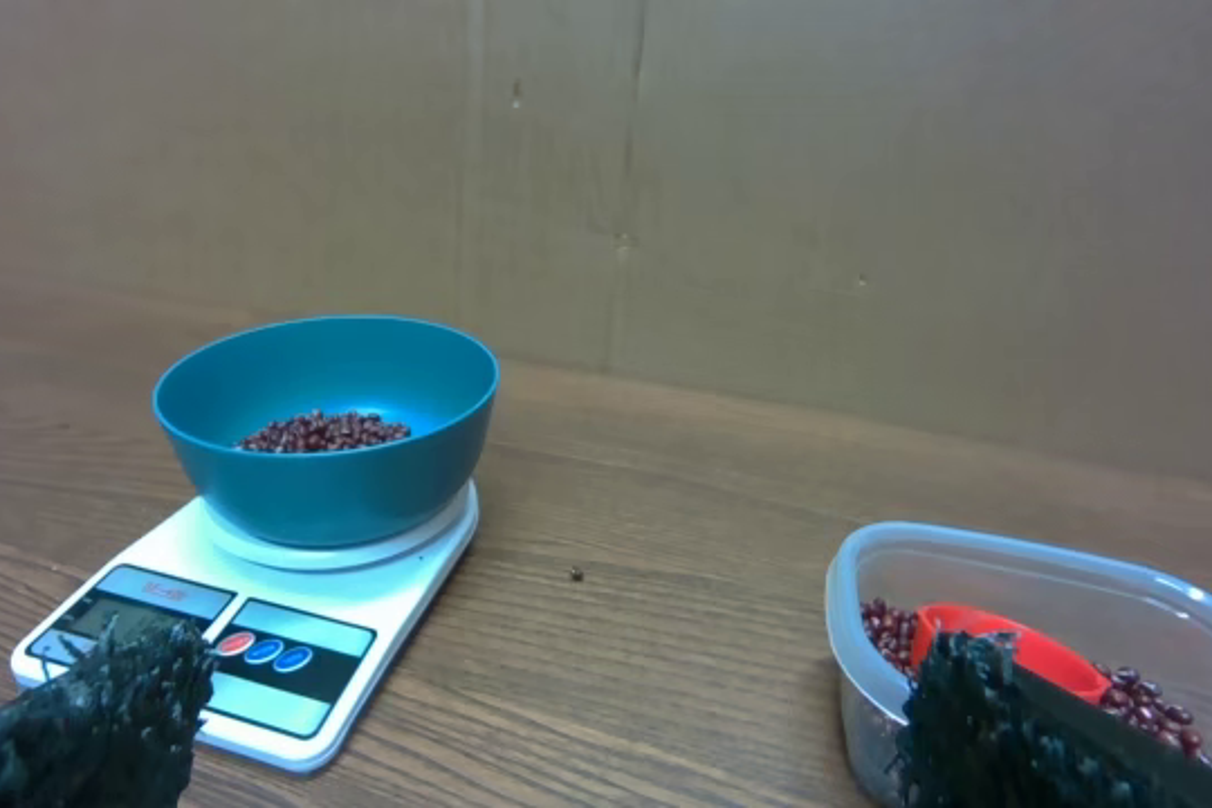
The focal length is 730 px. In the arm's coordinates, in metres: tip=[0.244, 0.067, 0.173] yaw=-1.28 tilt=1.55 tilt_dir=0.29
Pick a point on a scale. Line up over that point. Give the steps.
Scale: pixel (250, 640)
Spot straight below the gripper: below the image
Gap right in the image ~ -0.130 m
Gap up in the image ~ 0.166 m
Image right, in the arm's axes = (cos(yaw), sin(yaw)) = (cos(-1.28), sin(-1.28)) = (0.287, -0.958)
Image up, in the arm's axes = (-sin(yaw), cos(yaw)) = (0.958, 0.287)
Move = gap right * image right + gap up * image up = -0.130 * (0.287, -0.958) + 0.166 * (0.958, 0.287) = (0.122, 0.172) m
Goal = tip + move = (0.244, 0.067) + (0.122, 0.172) = (0.366, 0.239) m
Distance to move = sqrt(0.122**2 + 0.172**2) = 0.211 m
Already lined up (within 0.02 m)? 0.211 >= 0.02, so no
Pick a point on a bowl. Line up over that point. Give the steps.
Bowl: pixel (328, 427)
Spot straight below the gripper: below the image
Gap right in the image ~ -0.133 m
Gap up in the image ~ 0.300 m
Image right, in the arm's axes = (cos(yaw), sin(yaw)) = (cos(-1.28), sin(-1.28)) = (0.287, -0.958)
Image up, in the arm's axes = (-sin(yaw), cos(yaw)) = (0.958, 0.287)
Move = gap right * image right + gap up * image up = -0.133 * (0.287, -0.958) + 0.300 * (0.958, 0.287) = (0.249, 0.214) m
Goal = tip + move = (0.244, 0.067) + (0.249, 0.214) = (0.493, 0.281) m
Distance to move = sqrt(0.249**2 + 0.214**2) = 0.328 m
Already lined up (within 0.02 m)? 0.328 >= 0.02, so no
